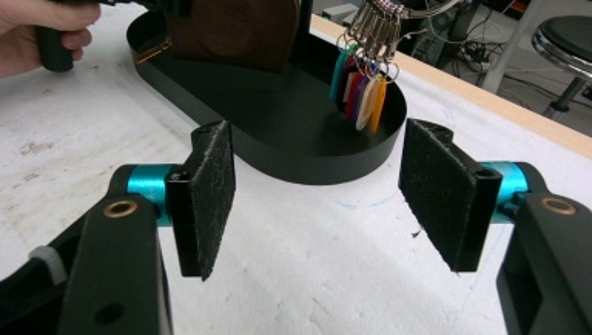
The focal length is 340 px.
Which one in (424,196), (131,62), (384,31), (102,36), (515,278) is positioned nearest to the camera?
(515,278)

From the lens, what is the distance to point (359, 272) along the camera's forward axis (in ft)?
0.66

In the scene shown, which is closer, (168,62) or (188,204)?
(188,204)

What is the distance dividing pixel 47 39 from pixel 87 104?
0.06 m

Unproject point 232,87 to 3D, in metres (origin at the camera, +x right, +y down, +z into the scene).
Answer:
(-0.061, -0.077, 0.320)

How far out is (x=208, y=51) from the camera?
29.2 centimetres

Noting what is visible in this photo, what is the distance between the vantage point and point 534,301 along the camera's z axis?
6.7 cm

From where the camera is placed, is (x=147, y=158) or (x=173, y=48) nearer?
(x=147, y=158)

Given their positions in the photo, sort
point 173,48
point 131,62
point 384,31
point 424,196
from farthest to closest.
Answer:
1. point 131,62
2. point 173,48
3. point 384,31
4. point 424,196

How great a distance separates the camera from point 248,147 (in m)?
0.24

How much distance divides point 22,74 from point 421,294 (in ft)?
1.25

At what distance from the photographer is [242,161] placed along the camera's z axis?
255 millimetres

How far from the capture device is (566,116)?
1.50m

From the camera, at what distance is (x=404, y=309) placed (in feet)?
0.62

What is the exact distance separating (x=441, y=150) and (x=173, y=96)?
25.2cm

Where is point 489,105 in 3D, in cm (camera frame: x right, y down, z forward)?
(20.6, -6.6, 35.7)

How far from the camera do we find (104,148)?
25.1 centimetres

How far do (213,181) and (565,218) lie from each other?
0.258 feet

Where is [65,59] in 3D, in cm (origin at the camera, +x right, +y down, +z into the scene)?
(-19.9, -9.3, 28.4)

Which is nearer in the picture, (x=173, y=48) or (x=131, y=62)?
(x=173, y=48)

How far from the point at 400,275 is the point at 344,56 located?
0.543 ft

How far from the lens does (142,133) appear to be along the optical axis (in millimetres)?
267

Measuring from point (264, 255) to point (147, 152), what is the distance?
0.12 m
